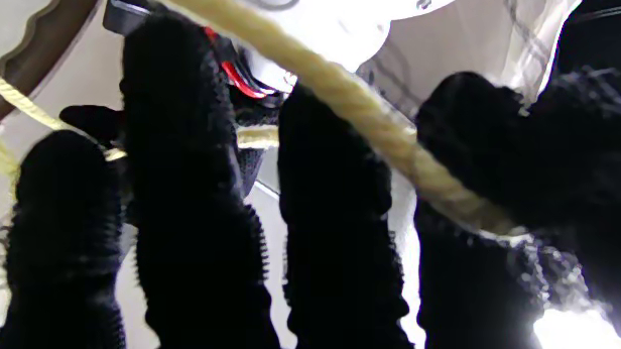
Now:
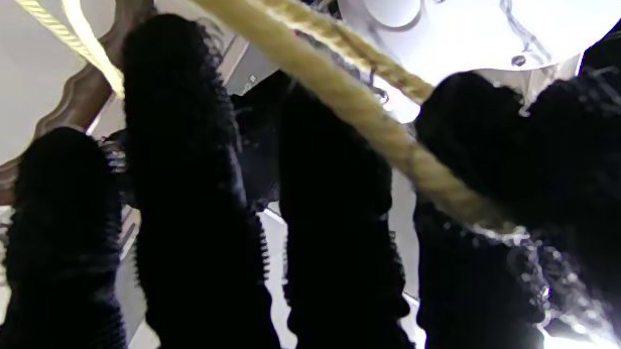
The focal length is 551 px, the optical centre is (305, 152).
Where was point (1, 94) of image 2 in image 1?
out of view
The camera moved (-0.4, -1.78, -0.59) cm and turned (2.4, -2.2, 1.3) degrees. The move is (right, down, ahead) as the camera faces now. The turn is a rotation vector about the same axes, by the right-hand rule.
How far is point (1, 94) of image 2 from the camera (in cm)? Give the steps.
Same point in image 1: out of view, so can't triangulate
Depth by eye ~ 42.3 cm
